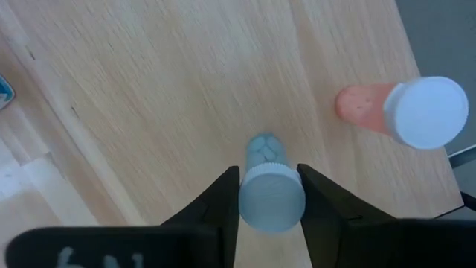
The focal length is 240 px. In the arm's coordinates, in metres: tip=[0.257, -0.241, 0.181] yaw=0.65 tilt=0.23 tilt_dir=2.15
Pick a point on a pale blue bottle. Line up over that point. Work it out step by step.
Pale blue bottle: at (269, 189)
Where the gripper would land: (264, 177)
Offset right in the image ≈ -0.001 m
Offset up in the image ≈ 0.002 m
Image right, in the arm's axes = (cos(yaw), sin(yaw)) = (cos(0.65), sin(0.65)) = (0.796, 0.605)
Image up, in the arm's axes = (-sin(yaw), cos(yaw)) = (-0.605, 0.796)
Move = offset right * image right + offset up * image up = -0.001 * (0.796, 0.605) + 0.002 * (-0.605, 0.796) = (-0.002, 0.001) m
Target = tip + move = (0.257, -0.241) + (-0.002, 0.001) = (0.255, -0.240) m
Length of the move = sqrt((-0.002)^2 + 0.001^2) = 0.002 m
Lined up before moving (within 0.02 m)? 0.002 < 0.02, so yes
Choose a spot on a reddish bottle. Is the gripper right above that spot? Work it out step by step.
Reddish bottle: at (405, 110)
Where the gripper would land: (264, 177)
Offset right in the image ≈ 0.047 m
Offset up in the image ≈ 0.031 m
Image right, in the arm's axes = (cos(yaw), sin(yaw)) = (cos(0.65), sin(0.65)) = (0.796, 0.605)
Image up, in the arm's axes = (-sin(yaw), cos(yaw)) = (-0.605, 0.796)
Move = offset right * image right + offset up * image up = 0.047 * (0.796, 0.605) + 0.031 * (-0.605, 0.796) = (0.019, 0.053) m
Target = tip + move = (0.257, -0.241) + (0.019, 0.053) = (0.276, -0.188) m
Length of the move = sqrt(0.019^2 + 0.053^2) = 0.056 m
Lined up (within 0.02 m)? 0.056 >= 0.02, so no
